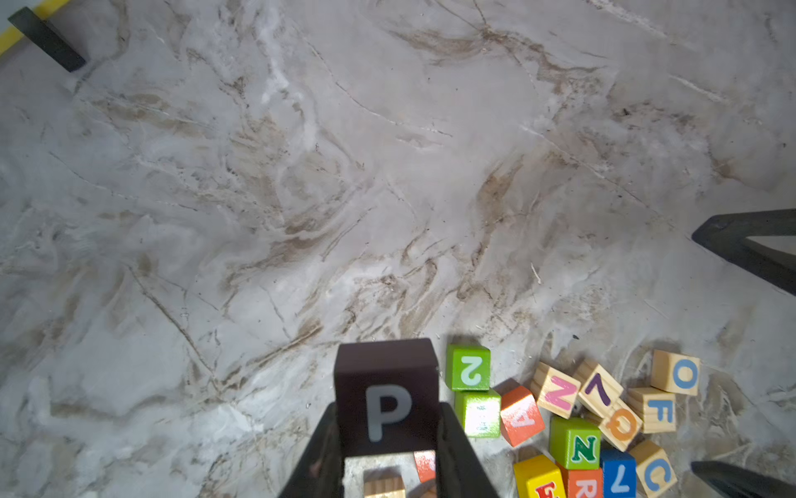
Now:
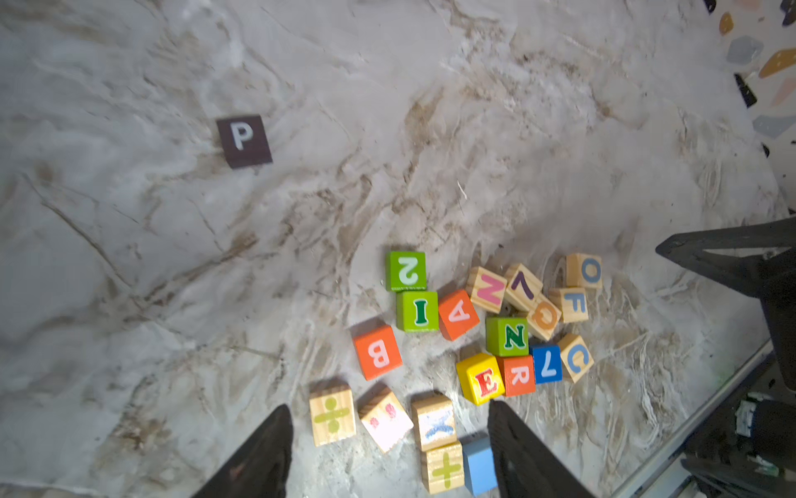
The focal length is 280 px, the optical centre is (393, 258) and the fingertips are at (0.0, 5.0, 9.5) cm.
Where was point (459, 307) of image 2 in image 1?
[523, 412]
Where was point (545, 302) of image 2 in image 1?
[624, 409]
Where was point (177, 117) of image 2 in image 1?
[254, 205]
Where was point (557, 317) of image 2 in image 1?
[637, 426]
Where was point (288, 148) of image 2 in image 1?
[355, 232]
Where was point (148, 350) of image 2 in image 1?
[223, 430]
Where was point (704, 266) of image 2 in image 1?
out of view
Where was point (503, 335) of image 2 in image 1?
[572, 447]
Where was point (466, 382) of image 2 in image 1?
[525, 492]
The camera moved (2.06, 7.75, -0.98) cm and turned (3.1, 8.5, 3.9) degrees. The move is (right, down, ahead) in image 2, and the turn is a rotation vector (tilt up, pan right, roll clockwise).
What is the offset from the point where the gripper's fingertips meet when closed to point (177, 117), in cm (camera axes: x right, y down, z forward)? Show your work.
Same point in image 1: (254, 205)
Lens distortion: small
Without the rotation = (254, 205) rotated by (-3.1, -8.5, -3.9) degrees = (196, 228)
Shift in y = 228 - 117 = 111 px
Pixels from centre = 228 - 258 = -30 px
Depth = (focal length * move down - pixels from centre * move ahead) / shift = (280 * 7.75 - (-30) * (-0.98)) / 111 = (2170 - 29.4) / 111 = 2140.6 / 111 = 19.3 cm
Right of the camera ≈ -14.9 cm
Down from the camera ≈ -9.1 cm
From the fingertips = (right, down, depth) - fingertips = (-14.9, -9.1, 19.3) - (0.0, 5.0, 9.5) = (-14.9, -14.1, 9.8) cm
Between the fingers? no
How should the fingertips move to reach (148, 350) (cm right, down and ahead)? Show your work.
Same point in image 1: (223, 430)
Lens distortion: small
Without the rotation = (223, 430) rotated by (-3.1, -8.5, -3.9) degrees = (167, 487)
Shift in y = 487 - 350 = 137 px
Pixels from centre = 487 - 258 = 229 px
Depth = (focal length * move down - pixels from centre * move ahead) / shift = (280 * 7.75 - 229 * (-0.98)) / 137 = (2170 - (-224.42)) / 137 = 2394.42 / 137 = 17.5 cm
Right of the camera ≈ -15.4 cm
Down from the camera ≈ 5.3 cm
From the fingertips = (right, down, depth) - fingertips = (-15.4, 5.3, 17.5) - (0.0, 5.0, 9.5) = (-15.4, 0.3, 8.0) cm
Between the fingers? no
